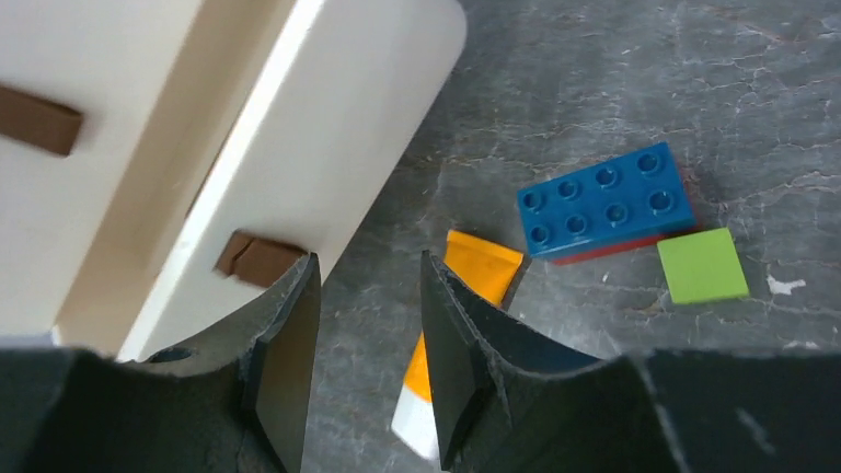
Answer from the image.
**Splitting the image down the middle and listing items per half, on which half's list, left or right, does the blue brick at (x=613, y=204) appear?**
Right.

**If I poke the green cube at (x=700, y=262) on its left side, will it slide toward the centre of the photo?**
No.

**Sweeping your eyes across from the right edge, would the blue brick at (x=613, y=204) be seen before or after the midpoint?**
Before.

